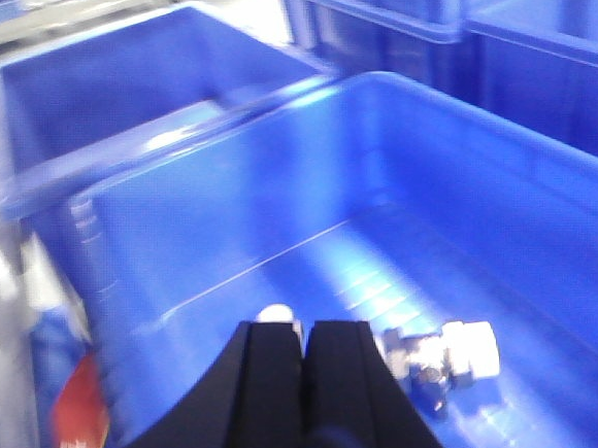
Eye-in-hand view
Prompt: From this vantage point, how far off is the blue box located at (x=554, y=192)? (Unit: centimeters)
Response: Approximately 35 cm.

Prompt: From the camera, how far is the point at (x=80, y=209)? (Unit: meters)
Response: Approximately 0.43 m.

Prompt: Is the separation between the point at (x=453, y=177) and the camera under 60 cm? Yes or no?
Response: Yes.

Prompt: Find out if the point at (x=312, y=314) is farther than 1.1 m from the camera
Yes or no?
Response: No.

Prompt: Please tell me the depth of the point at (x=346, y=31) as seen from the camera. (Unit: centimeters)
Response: Approximately 78 cm.

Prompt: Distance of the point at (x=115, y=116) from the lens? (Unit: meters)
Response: Approximately 0.89 m.

